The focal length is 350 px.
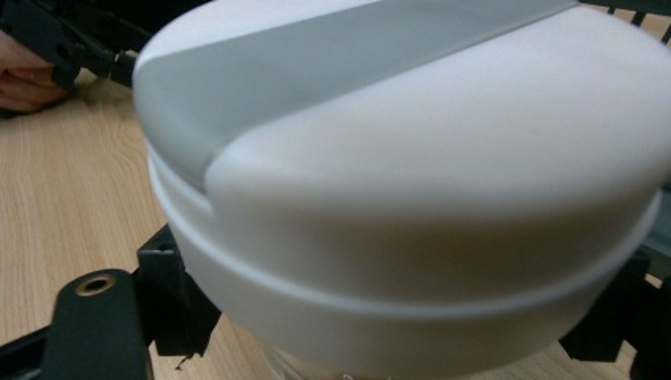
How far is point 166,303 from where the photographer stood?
0.074 meters

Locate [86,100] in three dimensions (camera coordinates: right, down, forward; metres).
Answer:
(-0.229, -0.082, 0.314)

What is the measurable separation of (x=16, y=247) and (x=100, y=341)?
19.4cm

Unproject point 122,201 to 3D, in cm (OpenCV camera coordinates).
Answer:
(-12.9, 0.7, 20.9)

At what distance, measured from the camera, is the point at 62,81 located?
0.887ft

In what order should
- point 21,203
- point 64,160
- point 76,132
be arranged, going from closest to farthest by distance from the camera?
point 21,203 → point 64,160 → point 76,132

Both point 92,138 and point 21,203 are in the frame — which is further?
point 92,138

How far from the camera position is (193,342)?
0.077m

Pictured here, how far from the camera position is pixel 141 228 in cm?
19.1

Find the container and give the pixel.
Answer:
(412,173)

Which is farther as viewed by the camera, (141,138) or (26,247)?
(141,138)

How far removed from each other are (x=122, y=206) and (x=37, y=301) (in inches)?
2.46

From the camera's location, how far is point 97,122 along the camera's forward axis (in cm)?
28.2

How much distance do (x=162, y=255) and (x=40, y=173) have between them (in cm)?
23.9

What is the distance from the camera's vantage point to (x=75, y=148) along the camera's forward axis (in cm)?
25.8

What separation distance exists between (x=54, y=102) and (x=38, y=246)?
198 millimetres

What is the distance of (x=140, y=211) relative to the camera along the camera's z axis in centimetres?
20.1

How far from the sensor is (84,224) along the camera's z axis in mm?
198
